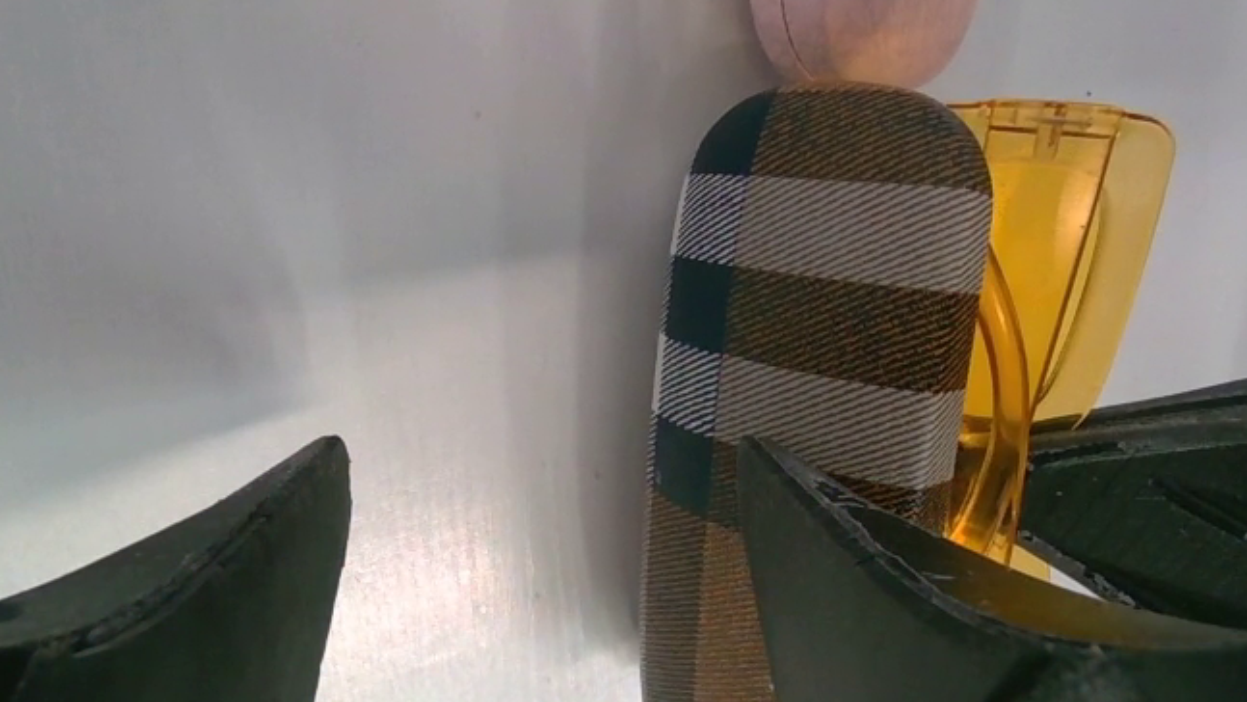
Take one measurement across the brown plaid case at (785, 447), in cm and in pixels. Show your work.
Physical size: about 5.6 cm
Endpoints: (653, 429), (950, 471)
Size in pixels = sqrt((950 - 653)^2 + (471 - 429)^2) = 300 px
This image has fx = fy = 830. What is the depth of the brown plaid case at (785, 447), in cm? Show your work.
Distance from the camera = focal length * physical size / size in pixels = 830 * 5.6 / 300 = 15.5 cm
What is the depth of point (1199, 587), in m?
0.152
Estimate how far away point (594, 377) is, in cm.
19.4
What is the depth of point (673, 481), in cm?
17.0
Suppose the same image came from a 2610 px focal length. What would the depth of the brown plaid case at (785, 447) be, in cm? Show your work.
Distance from the camera = focal length * physical size / size in pixels = 2610 * 5.6 / 300 = 48.7 cm
